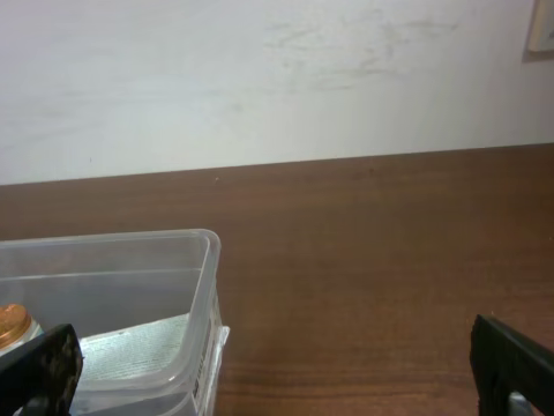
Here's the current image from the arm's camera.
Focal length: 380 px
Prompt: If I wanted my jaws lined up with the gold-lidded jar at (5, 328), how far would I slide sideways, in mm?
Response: 190 millimetres left

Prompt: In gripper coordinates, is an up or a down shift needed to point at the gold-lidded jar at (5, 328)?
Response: Down

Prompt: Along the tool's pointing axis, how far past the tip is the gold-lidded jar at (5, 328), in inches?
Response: Around 5.5 inches

